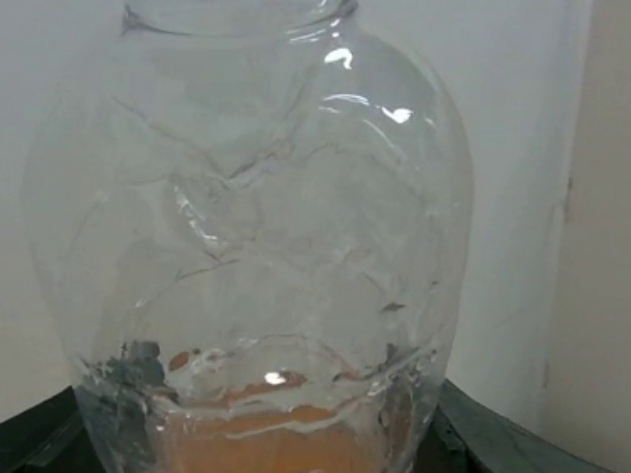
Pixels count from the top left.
The surface at x=419, y=256 and the surface at x=618, y=234 sit about 10.4 inches from each other.
The segment joining the surface at x=556, y=307 and the surface at x=534, y=53 has a length of 11.1 inches.
The surface at x=618, y=234 sits 25.8 inches from the camera.
Relative to the camera, the surface at x=534, y=53 sits at a depth of 23.0 inches.
The surface at x=101, y=19 is at a depth of 12.5 inches.
The surface at x=419, y=256 appears at a camera distance of 20.0 inches.
Behind the surface at x=214, y=216, at a greater camera distance, sits the surface at x=556, y=307, by 14.4 inches.
Relative to the camera, the surface at x=9, y=186 sits at a depth of 11.9 inches.
